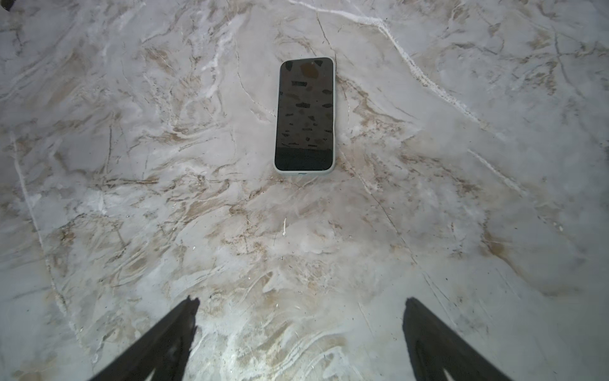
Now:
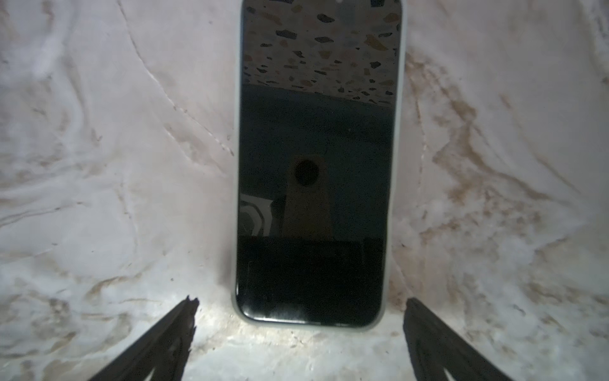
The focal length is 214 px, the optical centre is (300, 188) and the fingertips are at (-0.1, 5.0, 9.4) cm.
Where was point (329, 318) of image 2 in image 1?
[312, 168]
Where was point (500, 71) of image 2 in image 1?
[375, 80]
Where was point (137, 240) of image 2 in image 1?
[235, 149]
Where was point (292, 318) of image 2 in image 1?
[296, 169]
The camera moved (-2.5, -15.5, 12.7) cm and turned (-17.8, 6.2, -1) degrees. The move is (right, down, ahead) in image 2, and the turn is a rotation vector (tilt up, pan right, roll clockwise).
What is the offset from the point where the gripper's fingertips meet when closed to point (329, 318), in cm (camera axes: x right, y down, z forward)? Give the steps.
Match in image 1: (312, 168)
Lens distortion: small
With the camera's turn undone = (312, 168) rotated by (17.8, -6.2, 1) degrees = (290, 97)
Parallax in y = 97 - 318 = -221 px
Pixels from centre = 97 - 188 = -91 px
Depth = (focal length * move down - pixels from centre * move ahead) / parallax = (214 * (-15.5) - (-91) * 12.7) / (-221) = (-3317 - (-1155.7)) / (-221) = -2161.3 / (-221) = 9.8 cm
Right of the camera ≈ 1.4 cm
Down from the camera ≈ 5.6 cm
From the fingertips = (right, down, depth) - fingertips = (1.4, 5.6, 9.8) - (-0.1, 5.0, 9.4) = (1.5, 0.6, 0.4) cm
Between the fingers? yes
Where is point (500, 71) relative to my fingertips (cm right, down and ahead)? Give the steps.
Match in image 1: (375, 80)
Lens distortion: small
With the camera's turn undone = (375, 80) rotated by (17.8, -6.2, 1) degrees = (367, -14)
Parallax in x = 367 - 500 = -133 px
Pixels from centre = 367 - 300 = 67 px
Depth = (focal length * move right - pixels from centre * move ahead) / parallax = (214 * (-2.5) - 67 * 12.7) / (-133) = (-535 - 850.9) / (-133) = -1385.9 / (-133) = 10.4 cm
Right of the camera ≈ 9.8 cm
Down from the camera ≈ -5.3 cm
From the fingertips = (right, down, depth) - fingertips = (9.8, -5.3, 10.4) - (-0.1, 5.0, 9.4) = (9.9, -10.3, 1.0) cm
Between the fingers? no
